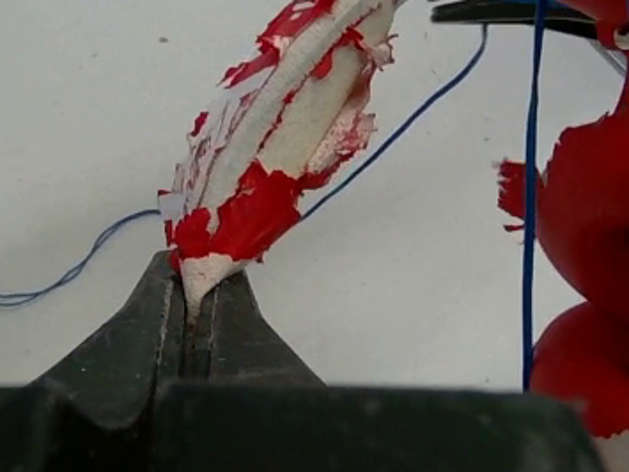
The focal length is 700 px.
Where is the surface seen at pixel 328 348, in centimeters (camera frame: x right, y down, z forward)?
(0.8, 6.9, 44.0)

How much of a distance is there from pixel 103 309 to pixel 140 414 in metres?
0.35

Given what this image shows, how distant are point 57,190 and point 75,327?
0.09 m

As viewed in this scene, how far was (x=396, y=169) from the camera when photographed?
20.79 inches

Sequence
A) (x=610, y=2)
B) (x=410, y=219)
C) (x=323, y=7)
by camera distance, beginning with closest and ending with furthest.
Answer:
(x=323, y=7) → (x=610, y=2) → (x=410, y=219)

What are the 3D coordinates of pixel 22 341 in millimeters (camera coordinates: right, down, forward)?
(-163, 59, 375)

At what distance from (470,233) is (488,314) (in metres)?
0.06

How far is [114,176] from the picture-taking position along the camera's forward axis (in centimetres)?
44.3

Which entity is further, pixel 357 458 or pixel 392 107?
pixel 392 107

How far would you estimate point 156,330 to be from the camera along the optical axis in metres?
0.10

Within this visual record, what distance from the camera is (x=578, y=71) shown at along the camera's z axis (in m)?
0.66

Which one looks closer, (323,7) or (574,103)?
(323,7)

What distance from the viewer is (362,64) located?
12.8 centimetres

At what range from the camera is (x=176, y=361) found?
105mm

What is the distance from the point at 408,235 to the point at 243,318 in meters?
0.40

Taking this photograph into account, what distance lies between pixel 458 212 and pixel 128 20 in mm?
285

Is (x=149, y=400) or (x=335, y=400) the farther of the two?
(x=149, y=400)

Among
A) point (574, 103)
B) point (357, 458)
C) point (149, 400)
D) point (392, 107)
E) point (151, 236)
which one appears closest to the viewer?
point (357, 458)

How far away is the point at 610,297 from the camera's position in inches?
7.38

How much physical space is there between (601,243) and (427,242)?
0.33 metres

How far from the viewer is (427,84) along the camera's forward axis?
582 millimetres

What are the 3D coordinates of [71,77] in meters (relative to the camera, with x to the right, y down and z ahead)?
(-0.170, -0.111, 0.467)

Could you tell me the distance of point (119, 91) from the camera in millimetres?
475
